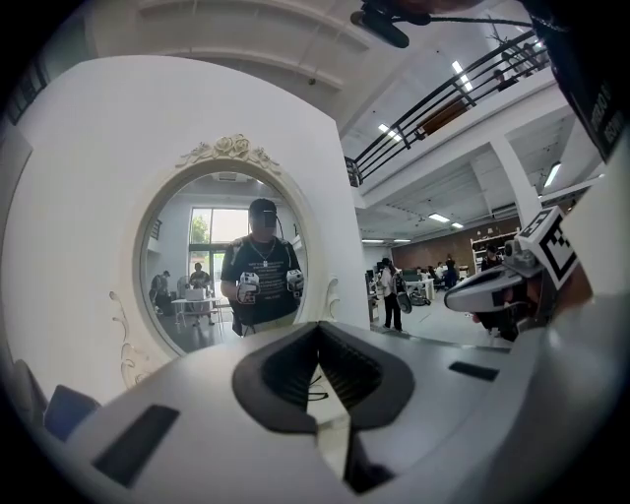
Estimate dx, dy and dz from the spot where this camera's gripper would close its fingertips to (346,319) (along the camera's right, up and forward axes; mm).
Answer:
(97, -176, 364)

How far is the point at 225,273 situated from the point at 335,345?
1.219ft

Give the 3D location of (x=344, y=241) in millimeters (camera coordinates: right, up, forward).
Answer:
(100, 37, 526)

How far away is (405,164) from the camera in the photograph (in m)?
2.068

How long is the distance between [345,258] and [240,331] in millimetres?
396

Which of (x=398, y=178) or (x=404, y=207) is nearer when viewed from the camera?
(x=398, y=178)

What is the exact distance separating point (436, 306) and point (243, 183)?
5.392 meters

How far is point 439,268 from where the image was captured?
5.108m

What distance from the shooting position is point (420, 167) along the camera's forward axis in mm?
1899

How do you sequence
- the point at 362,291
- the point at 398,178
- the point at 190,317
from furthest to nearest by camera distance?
1. the point at 398,178
2. the point at 362,291
3. the point at 190,317

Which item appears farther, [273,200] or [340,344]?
[273,200]

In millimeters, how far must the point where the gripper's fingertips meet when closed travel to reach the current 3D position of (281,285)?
317

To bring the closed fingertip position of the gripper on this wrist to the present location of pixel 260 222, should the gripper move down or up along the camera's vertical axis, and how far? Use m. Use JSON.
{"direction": "up", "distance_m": 0.138}

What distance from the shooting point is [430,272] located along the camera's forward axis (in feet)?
16.694

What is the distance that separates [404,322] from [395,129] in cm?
433.4

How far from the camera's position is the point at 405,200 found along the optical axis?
9.744ft

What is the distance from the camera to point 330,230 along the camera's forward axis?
19.60 inches

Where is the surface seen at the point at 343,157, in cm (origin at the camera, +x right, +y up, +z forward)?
(12.9, 45.4, 63.9)

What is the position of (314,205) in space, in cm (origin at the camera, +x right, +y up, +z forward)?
(-0.5, 15.7, 48.2)

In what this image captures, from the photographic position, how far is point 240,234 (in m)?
0.389

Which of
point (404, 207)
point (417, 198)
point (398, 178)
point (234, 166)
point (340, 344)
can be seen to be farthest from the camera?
point (404, 207)

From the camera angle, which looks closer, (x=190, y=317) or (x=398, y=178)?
(x=190, y=317)

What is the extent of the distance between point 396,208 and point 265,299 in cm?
398.6

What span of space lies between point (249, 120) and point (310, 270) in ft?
1.876

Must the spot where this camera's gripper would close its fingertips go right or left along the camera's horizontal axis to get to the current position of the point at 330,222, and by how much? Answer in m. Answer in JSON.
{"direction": "right", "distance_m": 0.041}

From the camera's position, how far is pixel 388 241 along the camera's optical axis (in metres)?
4.801

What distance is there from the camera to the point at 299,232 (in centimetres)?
43.9
